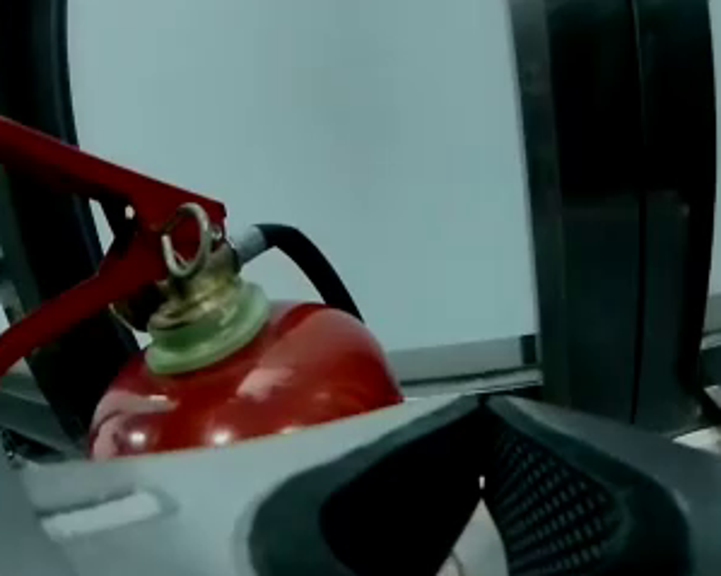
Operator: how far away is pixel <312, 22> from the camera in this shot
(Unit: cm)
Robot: 31.7
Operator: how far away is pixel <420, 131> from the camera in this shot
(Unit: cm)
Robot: 33.1
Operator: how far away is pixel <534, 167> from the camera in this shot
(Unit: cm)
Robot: 23.8
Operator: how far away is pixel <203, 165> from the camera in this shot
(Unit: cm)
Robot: 41.2
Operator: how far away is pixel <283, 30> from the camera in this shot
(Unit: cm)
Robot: 32.8
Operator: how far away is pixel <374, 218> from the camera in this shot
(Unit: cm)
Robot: 38.2
